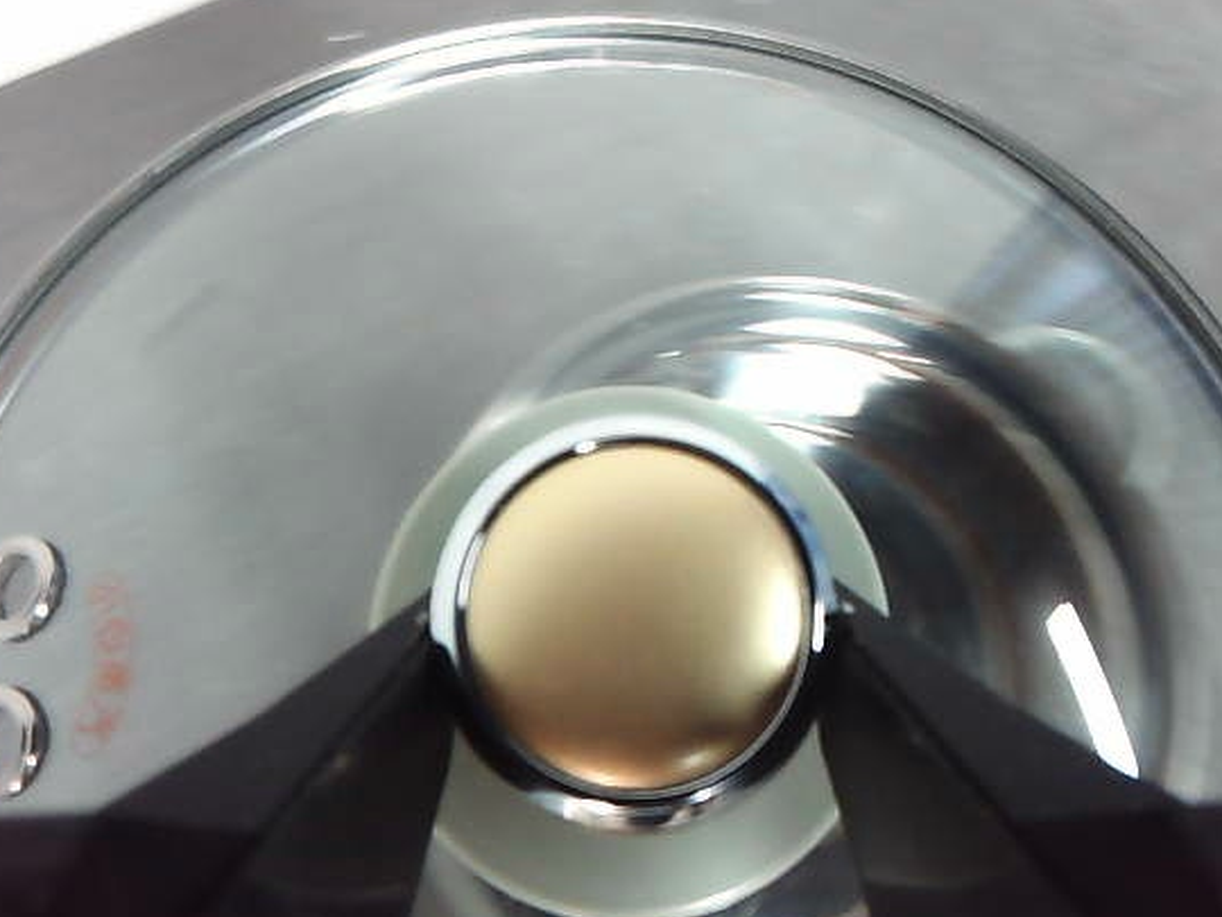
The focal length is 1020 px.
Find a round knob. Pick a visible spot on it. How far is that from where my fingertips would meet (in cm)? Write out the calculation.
Where the fingertips would meet: pixel (634, 614), depth ≈ 13.3 cm
Round knob: pixel (641, 576), depth ≈ 10.8 cm
Forward = object depth − fingertip depth = 10.8 − 13.3 = -2.5 cm
Right of the fingertips ≈ 0.1 cm
Down from the fingertips ≈ -0.9 cm
Distance = √(forward² + right² + down²) = √((-2.5)² + 0.1² + (-0.9)²) = 2.7 cm
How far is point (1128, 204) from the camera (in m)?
0.542
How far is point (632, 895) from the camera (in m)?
0.118
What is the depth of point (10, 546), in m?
0.204
